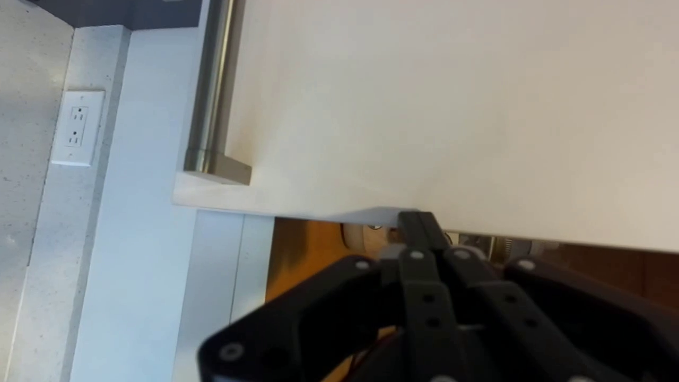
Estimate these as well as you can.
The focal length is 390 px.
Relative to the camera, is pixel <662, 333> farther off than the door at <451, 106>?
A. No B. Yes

A.

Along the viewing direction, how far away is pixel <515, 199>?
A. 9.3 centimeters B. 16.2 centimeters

B.

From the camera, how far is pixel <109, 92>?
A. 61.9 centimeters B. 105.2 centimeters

A.

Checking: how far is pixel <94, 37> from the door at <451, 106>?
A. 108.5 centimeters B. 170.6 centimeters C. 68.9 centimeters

C.

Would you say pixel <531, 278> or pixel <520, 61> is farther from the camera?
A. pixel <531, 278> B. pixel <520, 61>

B.

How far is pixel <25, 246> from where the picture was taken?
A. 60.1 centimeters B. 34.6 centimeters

A.

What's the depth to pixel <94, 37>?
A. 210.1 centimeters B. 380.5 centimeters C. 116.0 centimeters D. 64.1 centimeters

D.

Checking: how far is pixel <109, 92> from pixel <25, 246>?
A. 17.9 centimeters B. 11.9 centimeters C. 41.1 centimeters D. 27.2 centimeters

D.

